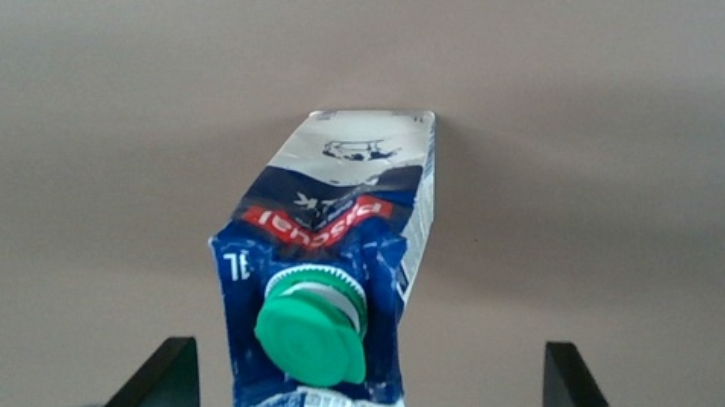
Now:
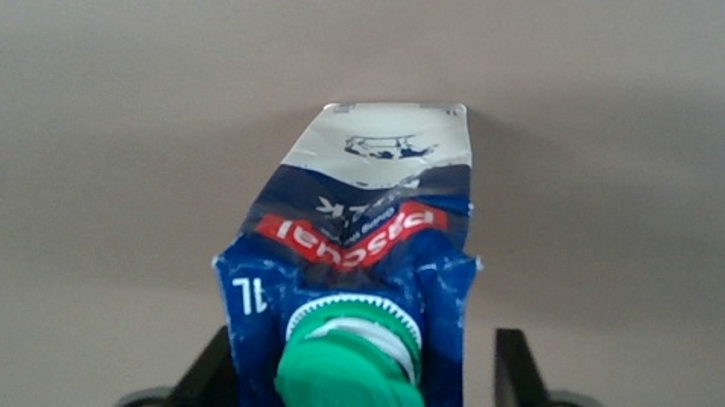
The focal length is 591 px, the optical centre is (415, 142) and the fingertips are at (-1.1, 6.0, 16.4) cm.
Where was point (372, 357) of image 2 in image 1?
[326, 310]
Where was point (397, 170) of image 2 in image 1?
[365, 170]
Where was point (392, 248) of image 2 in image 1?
[348, 231]
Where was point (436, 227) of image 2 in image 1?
[381, 214]
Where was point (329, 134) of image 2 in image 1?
[310, 139]
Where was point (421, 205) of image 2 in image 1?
[373, 198]
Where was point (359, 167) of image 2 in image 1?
[333, 168]
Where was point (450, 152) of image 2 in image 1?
[410, 155]
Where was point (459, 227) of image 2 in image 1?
[402, 215]
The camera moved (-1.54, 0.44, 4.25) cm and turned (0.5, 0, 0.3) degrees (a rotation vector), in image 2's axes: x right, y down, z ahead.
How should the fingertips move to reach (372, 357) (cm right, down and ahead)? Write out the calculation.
In image 1: (326, 310)
Lens distortion: small
Without the rotation = (326, 310) rotated by (-0.5, 0, -0.3) degrees = (327, 316)
Parallax in x = 327 − 372 = -45 px
Pixels from centre = 327 − 415 = -88 px
Depth = (focal length × move right − pixels from centre × move ahead) / parallax = (591 × (-1.54) − (-88) × 4.25) / (-45) = (-910.14 − (-374)) / (-45) = -536.14 / (-45) = 11.9 cm
Right of the camera = (x − centre x) × depth / focal length = (372 − 415) × 11.9 / 591 = -0.9 cm
Down from the camera = (y − centre y) × depth / focal length = (357 − 142) × 11.9 / 591 = 4.3 cm
Offset = (right, down, depth) − fingertips = (-0.9, 4.3, 11.9) − (-1.1, 6.0, 16.4) = (0.2, -1.7, -4.5) cm
Between the fingers? no
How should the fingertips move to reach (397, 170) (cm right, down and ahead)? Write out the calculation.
In image 1: (365, 170)
Lens distortion: small
Without the rotation = (365, 170) rotated by (-0.5, 0, -0.3) degrees = (365, 175)
Parallax in x = 365 − 397 = -32 px
Pixels from centre = 365 − 415 = -50 px
Depth = (focal length × move right − pixels from centre × move ahead) / parallax = (591 × (-1.54) − (-50) × 4.25) / (-32) = (-910.14 − (-212.5)) / (-32) = -697.64 / (-32) = 21.8 cm
Right of the camera = (x − centre x) × depth / focal length = (397 − 415) × 21.8 / 591 = -0.7 cm
Down from the camera = (y − centre y) × depth / focal length = (170 − 142) × 21.8 / 591 = 1.0 cm
Offset = (right, down, depth) − fingertips = (-0.7, 1.0, 21.8) − (-1.1, 6.0, 16.4) = (0.4, -5.0, 5.4) cm
Between the fingers? no
